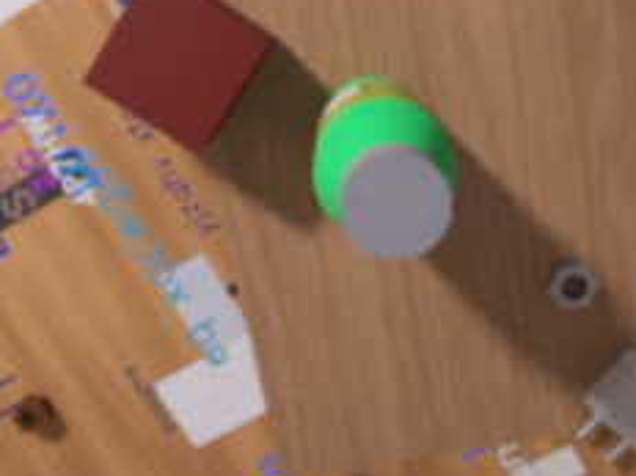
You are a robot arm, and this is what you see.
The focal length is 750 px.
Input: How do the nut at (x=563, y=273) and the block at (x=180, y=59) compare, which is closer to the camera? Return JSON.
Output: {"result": "block"}
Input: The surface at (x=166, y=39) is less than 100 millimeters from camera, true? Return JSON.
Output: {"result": false}
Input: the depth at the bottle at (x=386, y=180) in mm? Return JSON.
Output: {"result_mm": 197}
